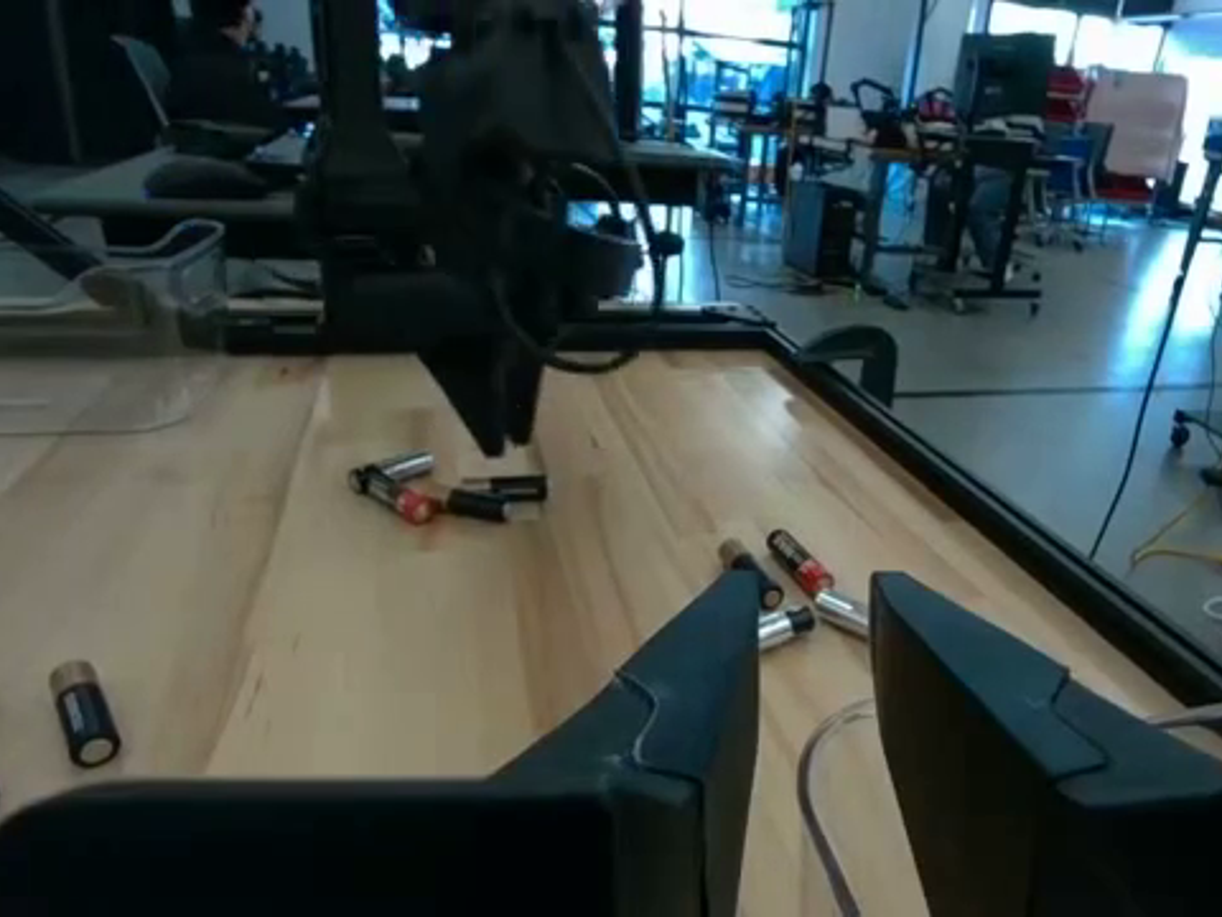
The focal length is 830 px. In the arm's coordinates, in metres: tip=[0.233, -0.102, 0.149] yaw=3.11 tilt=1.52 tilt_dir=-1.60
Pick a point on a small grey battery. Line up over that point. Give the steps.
Small grey battery: at (841, 610)
Spot straight below the gripper: below the picture
Error right in the picture ~ 0.056 m
Error up in the picture ~ 0.238 m
Picture right, in the arm's axes = (cos(yaw), sin(yaw)) = (cos(3.11), sin(3.11)) = (-1.000, 0.032)
Picture up, in the arm's axes = (-sin(yaw), cos(yaw)) = (-0.032, -1.000)
Move = error right * picture right + error up * picture up = 0.056 * (-1.000, 0.032) + 0.238 * (-0.032, -1.000) = (-0.064, -0.236) m
Target = tip + move = (0.233, -0.102) + (-0.064, -0.236) = (0.169, -0.338) m
Distance to move = sqrt((-0.064)**2 + (-0.236)**2) = 0.245 m
Lined up to begin with (within 0.02 m)? 0.245 >= 0.02, so no
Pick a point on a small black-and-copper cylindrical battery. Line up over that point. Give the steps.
Small black-and-copper cylindrical battery: at (77, 691)
Spot straight below the gripper: below the picture
Error right in the picture ~ -0.230 m
Error up in the picture ~ 0.141 m
Picture right, in the arm's axes = (cos(yaw), sin(yaw)) = (cos(3.11), sin(3.11)) = (-1.000, 0.032)
Picture up, in the arm's axes = (-sin(yaw), cos(yaw)) = (-0.032, -1.000)
Move = error right * picture right + error up * picture up = -0.230 * (-1.000, 0.032) + 0.141 * (-0.032, -1.000) = (0.225, -0.148) m
Target = tip + move = (0.233, -0.102) + (0.225, -0.148) = (0.458, -0.250) m
Distance to move = sqrt(0.225**2 + (-0.148)**2) = 0.269 m
Lined up to begin with (within 0.02 m)? 0.269 >= 0.02, so no
